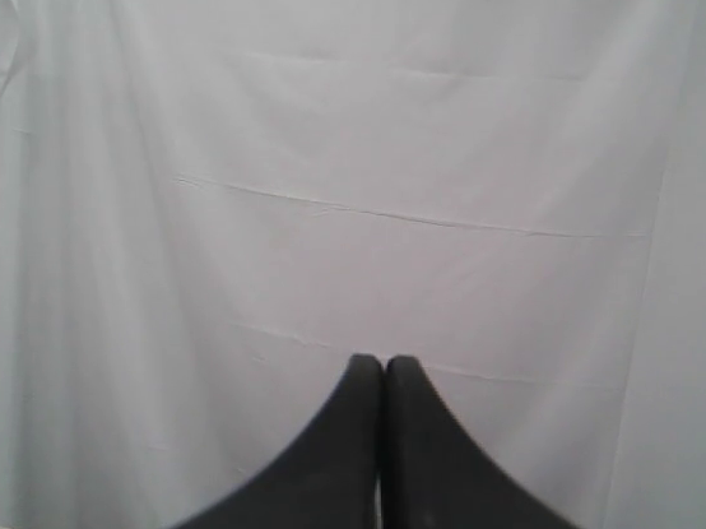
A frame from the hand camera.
(1) Is the camera more than 89 inches away from point (343, 287)?
Solution: no
(2) What is the distance between the camera and the white curtain at (384, 156)?
Solution: roughly 41.6 inches
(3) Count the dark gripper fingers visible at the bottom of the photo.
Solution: There are two dark gripper fingers.
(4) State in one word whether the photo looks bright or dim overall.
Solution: Bright
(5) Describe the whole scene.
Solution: A large white cloth with horizontal creases hangs across nearly the entire view, with loose vertical folds on the left. At the bottom center, two dark, tapering shapes that look like the gripper's fingers point upward and meet side by side.
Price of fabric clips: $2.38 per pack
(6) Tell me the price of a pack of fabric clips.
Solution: A pack of fabric clips costs $2.38.
(7) What's the length of the vector from point (343, 287) to the white curtain at (384, 156)?
Solution: roughly 9.5 inches
